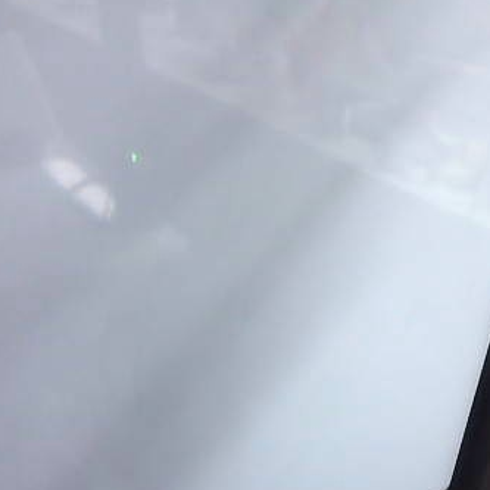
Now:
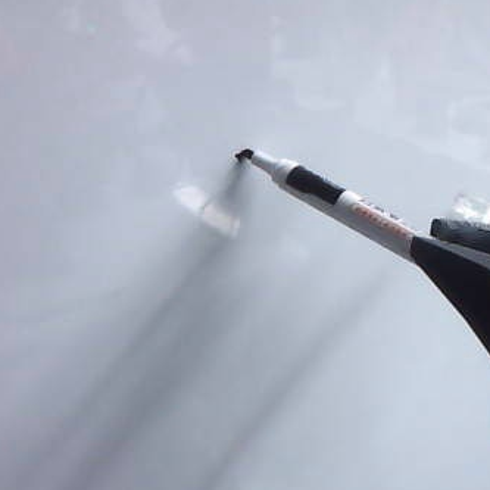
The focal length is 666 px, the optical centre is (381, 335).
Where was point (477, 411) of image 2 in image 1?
[356, 419]
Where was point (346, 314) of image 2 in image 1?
[226, 311]
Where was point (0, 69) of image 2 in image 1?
out of view
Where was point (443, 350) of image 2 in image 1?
[326, 356]
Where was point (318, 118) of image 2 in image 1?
[207, 102]
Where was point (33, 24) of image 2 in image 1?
out of view
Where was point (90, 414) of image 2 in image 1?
out of view
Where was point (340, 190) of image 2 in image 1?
moved
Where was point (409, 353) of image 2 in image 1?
[290, 357]
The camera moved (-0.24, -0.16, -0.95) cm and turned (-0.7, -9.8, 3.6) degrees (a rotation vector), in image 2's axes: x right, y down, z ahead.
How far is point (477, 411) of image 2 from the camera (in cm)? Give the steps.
In image 1: (356, 419)
Lens distortion: small
Without the rotation = (356, 419) rotated by (0.7, 9.8, -3.6) degrees = (475, 409)
Disparity in x = 475 - 477 = -2 px, too small to triangulate
Depth by eye ~ 55.8 cm
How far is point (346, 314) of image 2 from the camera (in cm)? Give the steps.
In image 1: (226, 311)
Lens distortion: small
Without the rotation = (226, 311) rotated by (0.7, 9.8, -3.6) degrees = (341, 310)
Disparity in x = 341 - 346 = -5 px, too small to triangulate
Depth by eye ~ 42.4 cm
